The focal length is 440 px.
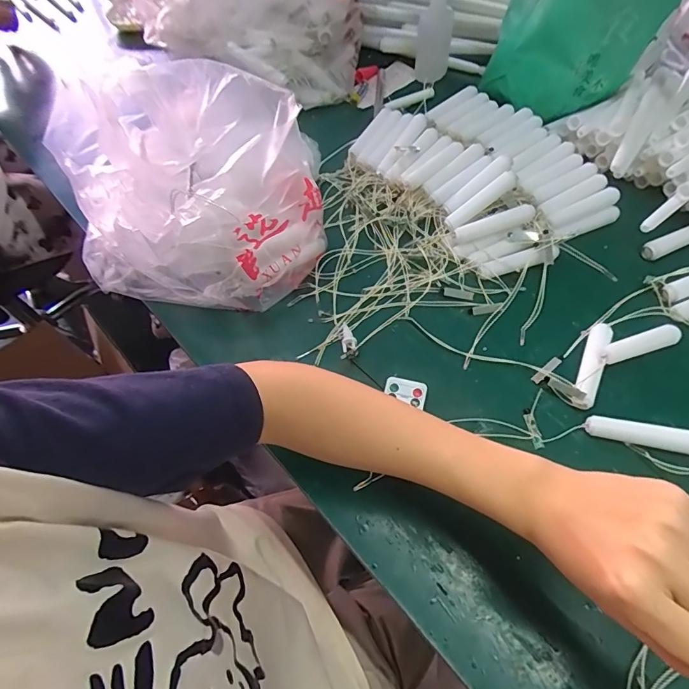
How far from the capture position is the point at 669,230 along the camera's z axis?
49.0 cm

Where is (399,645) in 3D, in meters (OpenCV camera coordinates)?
(0.066, 0.361, 0.523)

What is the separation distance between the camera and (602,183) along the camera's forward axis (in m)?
0.503

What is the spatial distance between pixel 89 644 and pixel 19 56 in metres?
1.229

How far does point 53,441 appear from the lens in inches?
8.76

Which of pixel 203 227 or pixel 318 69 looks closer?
pixel 203 227

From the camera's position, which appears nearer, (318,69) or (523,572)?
(523,572)

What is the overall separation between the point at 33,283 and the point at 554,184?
112.3 centimetres

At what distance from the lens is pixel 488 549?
349mm

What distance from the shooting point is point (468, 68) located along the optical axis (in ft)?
2.247

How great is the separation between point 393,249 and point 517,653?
1.246 ft

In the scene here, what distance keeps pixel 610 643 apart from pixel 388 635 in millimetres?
286

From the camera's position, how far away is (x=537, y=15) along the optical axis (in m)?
0.527

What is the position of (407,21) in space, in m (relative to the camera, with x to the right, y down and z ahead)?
(0.107, -0.550, 0.743)

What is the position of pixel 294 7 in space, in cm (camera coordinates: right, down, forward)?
(-7.0, -47.2, 61.1)

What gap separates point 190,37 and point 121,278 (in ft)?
1.356

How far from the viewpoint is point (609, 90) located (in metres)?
0.558

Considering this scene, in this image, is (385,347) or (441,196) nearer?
(385,347)

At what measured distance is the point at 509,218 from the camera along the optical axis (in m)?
0.481

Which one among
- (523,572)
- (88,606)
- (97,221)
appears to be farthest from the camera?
(97,221)

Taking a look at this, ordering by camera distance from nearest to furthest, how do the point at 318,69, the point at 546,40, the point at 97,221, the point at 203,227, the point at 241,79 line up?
the point at 203,227
the point at 241,79
the point at 97,221
the point at 546,40
the point at 318,69

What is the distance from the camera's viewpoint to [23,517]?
0.213 m

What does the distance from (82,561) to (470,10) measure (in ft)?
2.955
